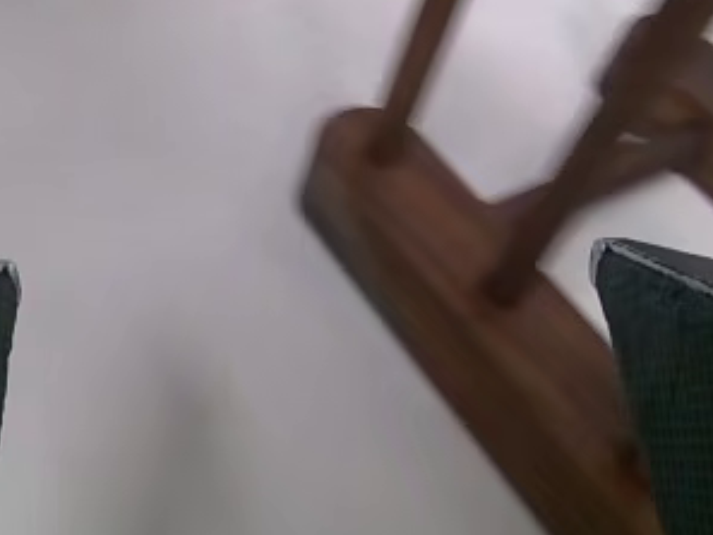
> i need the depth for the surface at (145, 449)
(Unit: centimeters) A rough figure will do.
15 centimeters.
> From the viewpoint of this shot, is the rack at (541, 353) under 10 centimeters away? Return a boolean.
False
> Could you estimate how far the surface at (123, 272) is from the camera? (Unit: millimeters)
166 millimeters.
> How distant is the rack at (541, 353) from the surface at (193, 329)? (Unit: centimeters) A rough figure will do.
6 centimeters.
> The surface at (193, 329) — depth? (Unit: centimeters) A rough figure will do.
16 centimeters.
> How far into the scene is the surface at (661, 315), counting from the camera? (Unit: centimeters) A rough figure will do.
10 centimeters.
